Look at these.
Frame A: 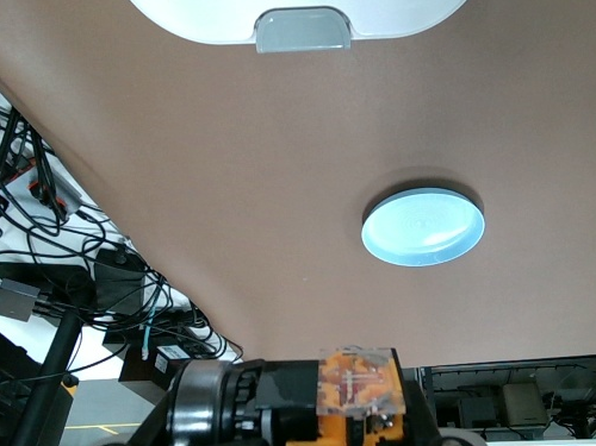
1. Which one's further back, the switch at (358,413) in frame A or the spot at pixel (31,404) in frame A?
the spot at pixel (31,404) in frame A
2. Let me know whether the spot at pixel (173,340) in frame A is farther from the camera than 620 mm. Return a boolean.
true
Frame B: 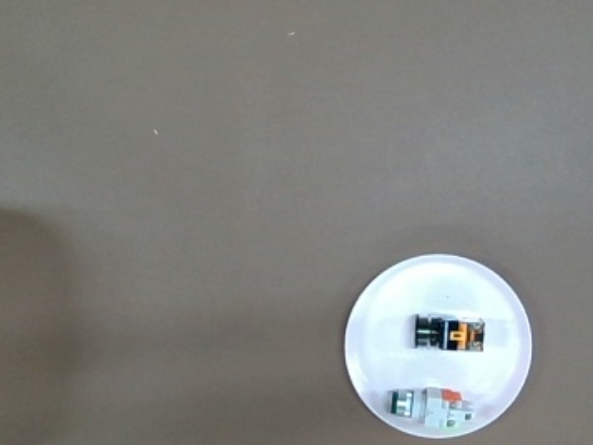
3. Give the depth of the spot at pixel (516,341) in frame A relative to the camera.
1003 mm
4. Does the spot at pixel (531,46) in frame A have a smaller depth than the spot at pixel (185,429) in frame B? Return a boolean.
true
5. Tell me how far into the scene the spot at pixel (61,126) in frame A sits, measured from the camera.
597 mm
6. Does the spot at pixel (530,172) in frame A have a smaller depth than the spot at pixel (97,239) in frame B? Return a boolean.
true
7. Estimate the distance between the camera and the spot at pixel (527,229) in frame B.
622 mm
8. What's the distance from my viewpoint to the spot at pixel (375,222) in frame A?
687 mm
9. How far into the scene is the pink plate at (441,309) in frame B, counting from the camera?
631 mm
